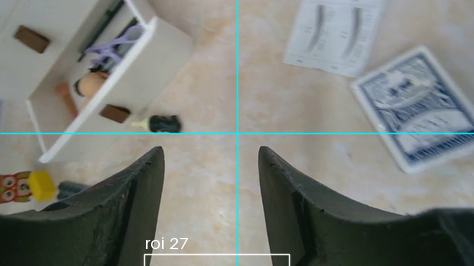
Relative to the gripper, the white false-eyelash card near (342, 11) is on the right.
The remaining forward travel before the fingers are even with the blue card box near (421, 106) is 68mm.
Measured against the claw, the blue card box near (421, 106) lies right.
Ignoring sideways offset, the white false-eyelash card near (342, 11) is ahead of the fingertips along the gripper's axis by 179mm.
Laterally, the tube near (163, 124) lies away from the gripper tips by 68mm left.
